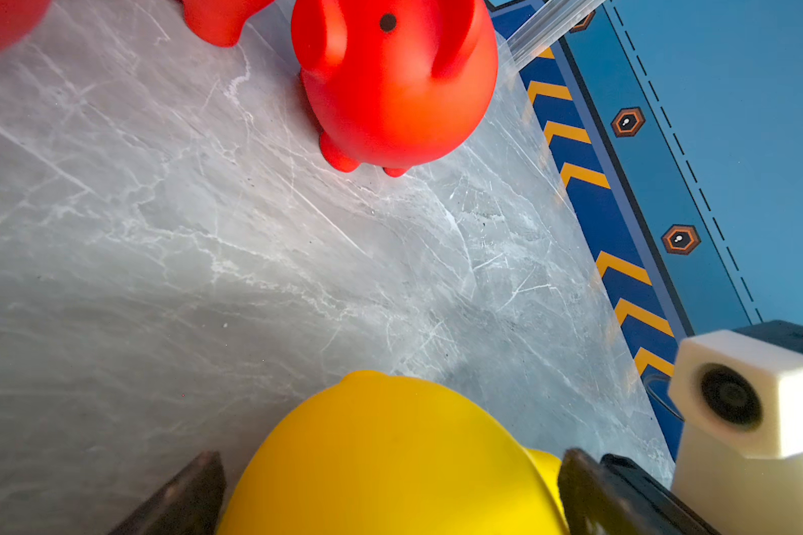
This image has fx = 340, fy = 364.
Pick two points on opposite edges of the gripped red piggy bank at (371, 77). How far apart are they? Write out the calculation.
Real size ~ 10.2 cm
Opposite edges: (301, 77), (496, 77)
Size in the image = 496 - 301 = 195 px
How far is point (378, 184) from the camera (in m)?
0.23
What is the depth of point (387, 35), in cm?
14.5
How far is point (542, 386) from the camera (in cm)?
30.9
